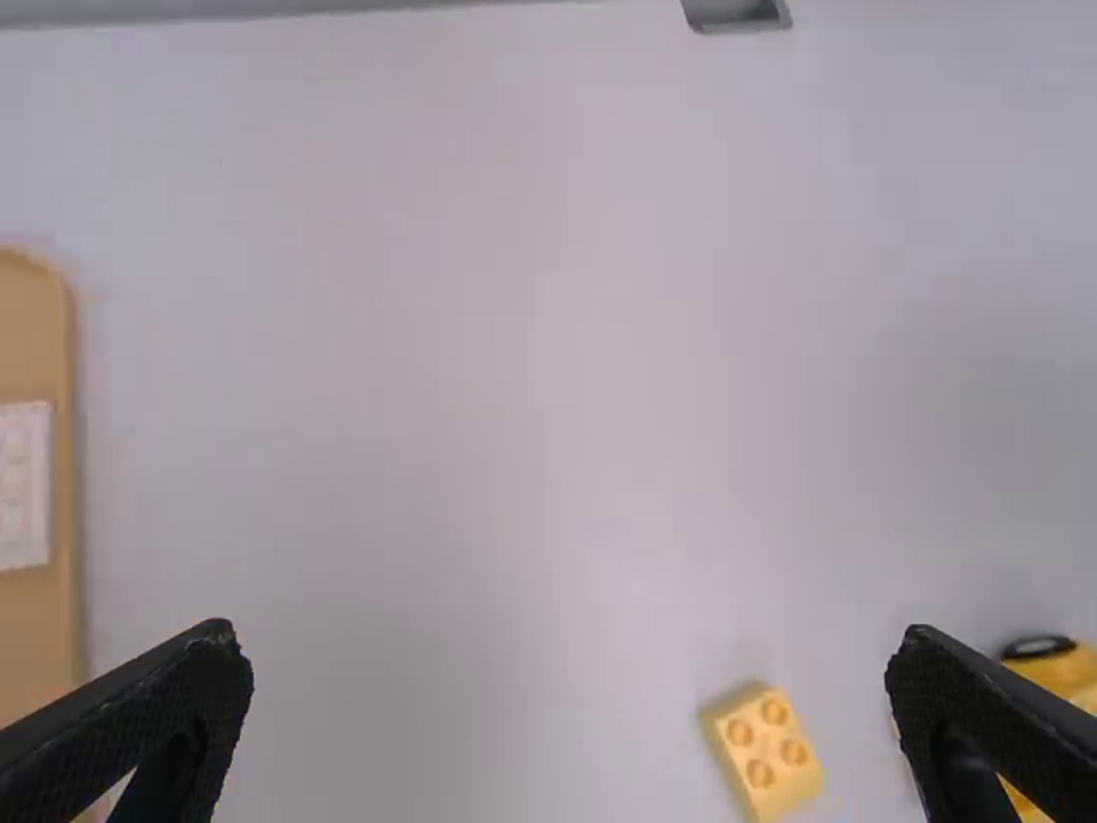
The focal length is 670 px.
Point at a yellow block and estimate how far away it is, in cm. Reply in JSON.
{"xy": [763, 751], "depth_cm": 25.8}
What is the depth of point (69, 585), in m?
0.250
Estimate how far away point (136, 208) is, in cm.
30.7
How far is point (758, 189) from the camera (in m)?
0.360
